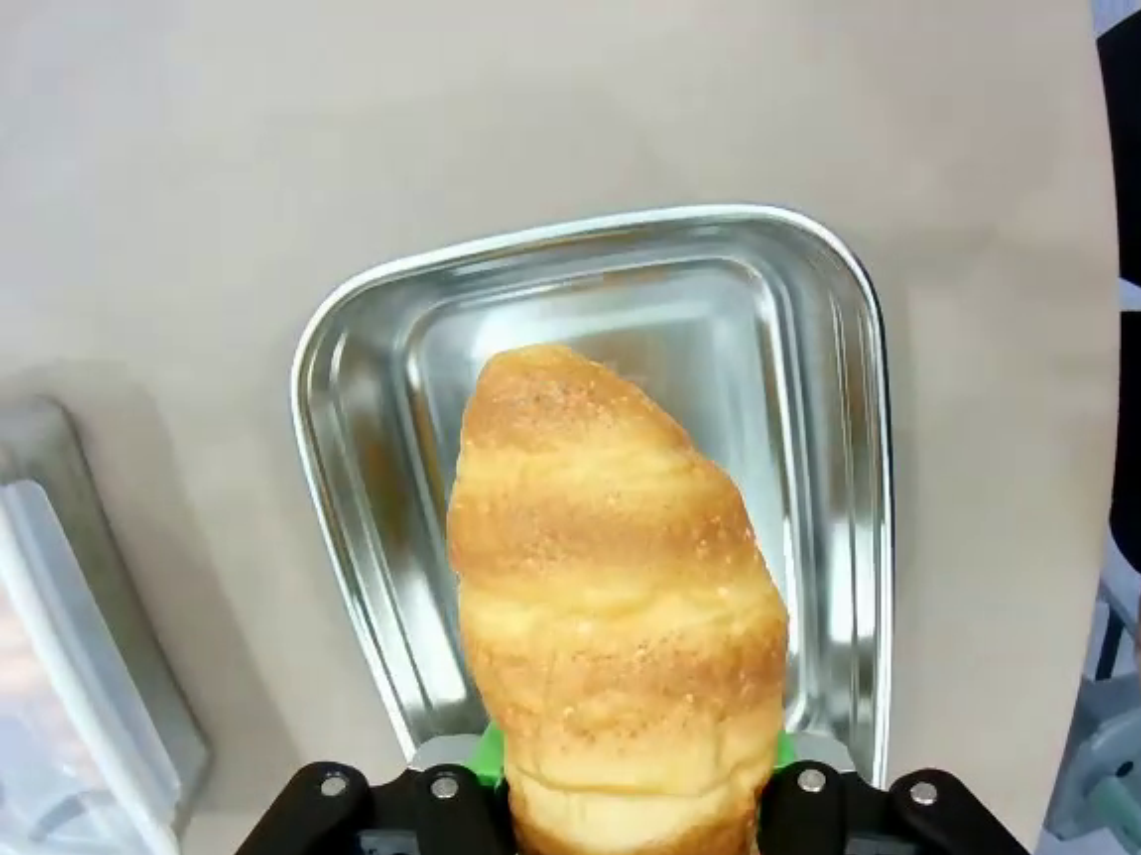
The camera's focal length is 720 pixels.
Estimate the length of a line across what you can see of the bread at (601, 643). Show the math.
Physical size ≈ 4.8 cm
Endpoints: (466, 660), (787, 621)
Size in pixels = √((787 − 466)² + (660 − 621)²) = 323 px
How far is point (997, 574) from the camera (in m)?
0.226
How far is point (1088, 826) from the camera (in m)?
0.916
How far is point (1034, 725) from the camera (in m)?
0.252
